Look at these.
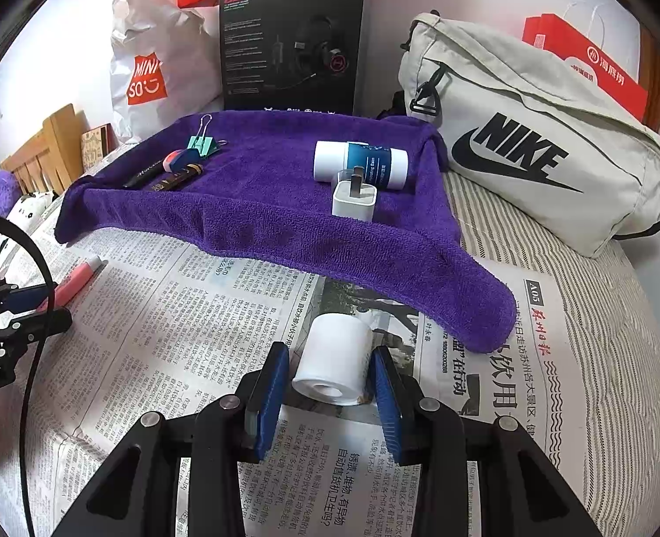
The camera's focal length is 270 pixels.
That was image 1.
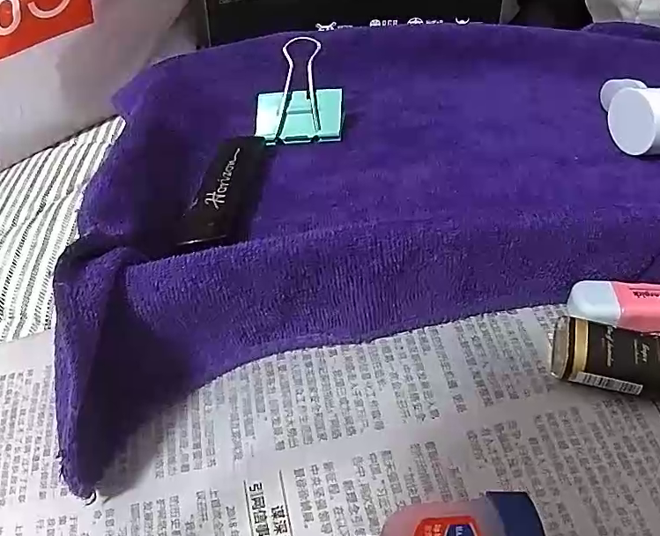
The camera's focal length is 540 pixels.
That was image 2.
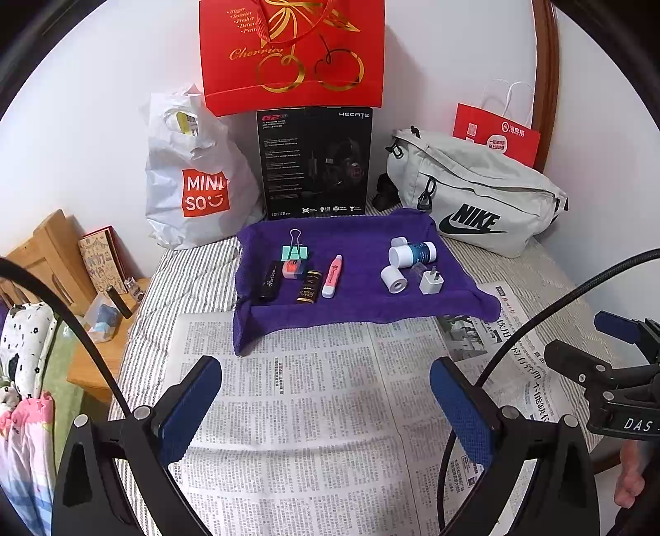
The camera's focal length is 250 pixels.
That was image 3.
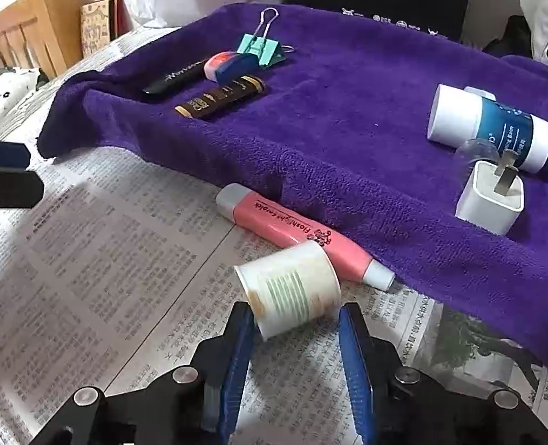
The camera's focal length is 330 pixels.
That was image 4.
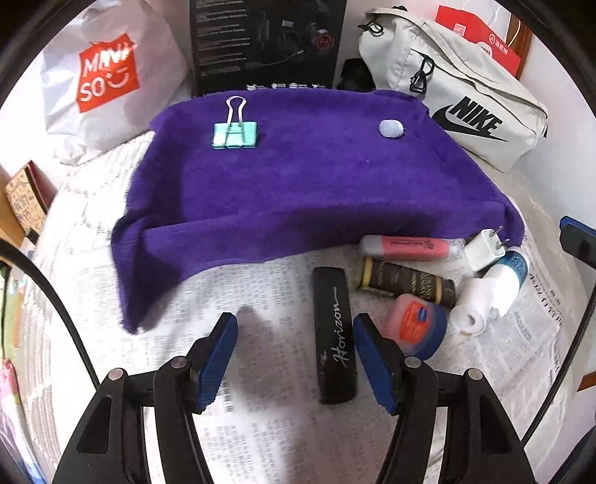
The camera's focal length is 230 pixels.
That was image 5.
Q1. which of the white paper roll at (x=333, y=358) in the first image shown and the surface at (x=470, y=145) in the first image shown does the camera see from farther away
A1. the surface at (x=470, y=145) in the first image shown

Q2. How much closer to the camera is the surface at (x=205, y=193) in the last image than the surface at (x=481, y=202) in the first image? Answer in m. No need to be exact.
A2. 0.07 m

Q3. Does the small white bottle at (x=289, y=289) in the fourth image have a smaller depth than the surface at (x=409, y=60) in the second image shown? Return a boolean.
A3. true

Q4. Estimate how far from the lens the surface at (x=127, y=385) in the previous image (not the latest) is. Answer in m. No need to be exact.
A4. roughly 0.11 m

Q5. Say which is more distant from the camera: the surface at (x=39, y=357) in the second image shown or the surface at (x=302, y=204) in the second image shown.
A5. the surface at (x=302, y=204) in the second image shown

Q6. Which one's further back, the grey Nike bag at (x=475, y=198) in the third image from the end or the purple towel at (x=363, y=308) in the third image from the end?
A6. the grey Nike bag

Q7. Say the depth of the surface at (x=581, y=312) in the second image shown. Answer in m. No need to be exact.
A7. roughly 0.16 m

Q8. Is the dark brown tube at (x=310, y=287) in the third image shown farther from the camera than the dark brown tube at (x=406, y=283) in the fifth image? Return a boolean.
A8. true

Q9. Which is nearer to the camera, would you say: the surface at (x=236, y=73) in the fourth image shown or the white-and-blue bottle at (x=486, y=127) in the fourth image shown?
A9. the white-and-blue bottle at (x=486, y=127) in the fourth image shown

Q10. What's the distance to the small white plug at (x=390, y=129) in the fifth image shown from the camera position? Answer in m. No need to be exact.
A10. roughly 0.22 m

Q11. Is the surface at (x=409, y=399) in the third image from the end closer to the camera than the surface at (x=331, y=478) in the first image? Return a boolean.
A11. false

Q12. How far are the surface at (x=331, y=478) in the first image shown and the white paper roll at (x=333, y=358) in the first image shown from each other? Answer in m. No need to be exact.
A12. roughly 0.05 m

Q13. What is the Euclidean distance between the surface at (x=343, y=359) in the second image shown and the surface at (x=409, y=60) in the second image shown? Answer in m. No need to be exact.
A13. roughly 0.21 m

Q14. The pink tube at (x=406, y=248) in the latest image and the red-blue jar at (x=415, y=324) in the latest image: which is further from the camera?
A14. the pink tube

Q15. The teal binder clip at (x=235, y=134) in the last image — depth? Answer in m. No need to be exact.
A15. roughly 0.19 m

